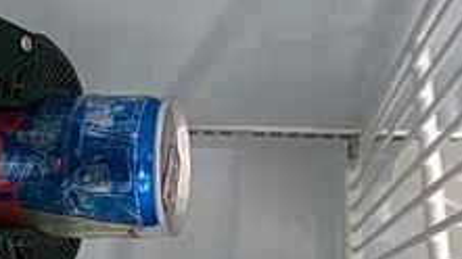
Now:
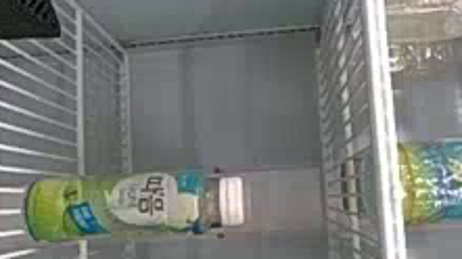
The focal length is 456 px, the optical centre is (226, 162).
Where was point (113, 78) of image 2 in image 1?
hidden
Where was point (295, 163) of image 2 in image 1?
out of view
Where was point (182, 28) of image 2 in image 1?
hidden
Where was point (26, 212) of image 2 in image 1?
out of view
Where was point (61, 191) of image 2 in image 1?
out of view
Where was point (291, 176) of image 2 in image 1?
out of view
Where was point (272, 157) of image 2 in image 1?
out of view
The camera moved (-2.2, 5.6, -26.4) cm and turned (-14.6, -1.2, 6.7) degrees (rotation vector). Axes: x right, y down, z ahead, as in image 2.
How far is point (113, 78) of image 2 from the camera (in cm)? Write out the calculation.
Match in image 1: hidden, so can't triangulate
Depth by eye ≈ 65.5 cm
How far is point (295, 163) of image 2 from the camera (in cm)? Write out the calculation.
Match in image 1: out of view, so can't triangulate
Depth by eye ≈ 64.9 cm
